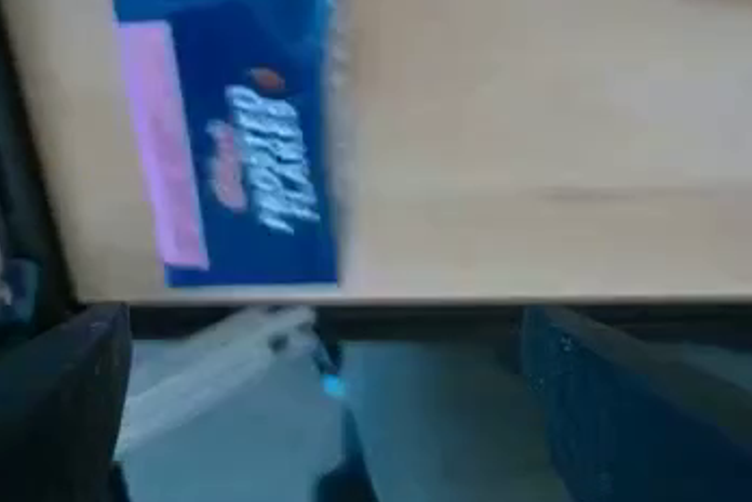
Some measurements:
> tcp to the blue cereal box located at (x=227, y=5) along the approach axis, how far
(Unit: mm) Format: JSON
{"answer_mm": 45}
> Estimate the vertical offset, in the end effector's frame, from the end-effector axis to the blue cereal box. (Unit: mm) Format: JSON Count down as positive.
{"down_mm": -47}
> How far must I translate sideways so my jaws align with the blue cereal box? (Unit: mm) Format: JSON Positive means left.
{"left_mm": 19}
